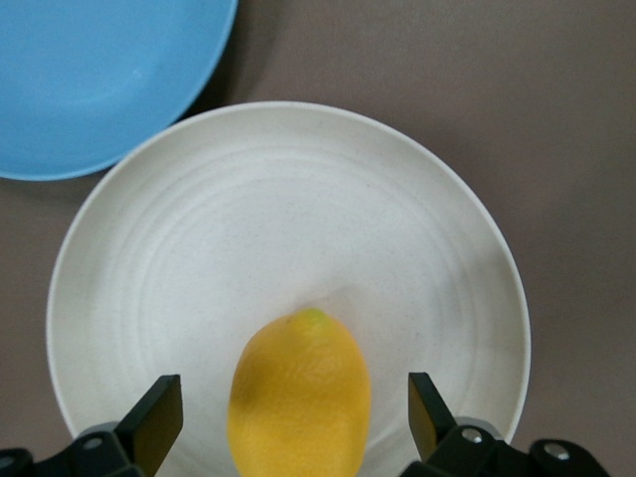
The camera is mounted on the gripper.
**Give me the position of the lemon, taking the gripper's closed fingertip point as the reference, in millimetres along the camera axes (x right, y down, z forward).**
(3, 2, -26)

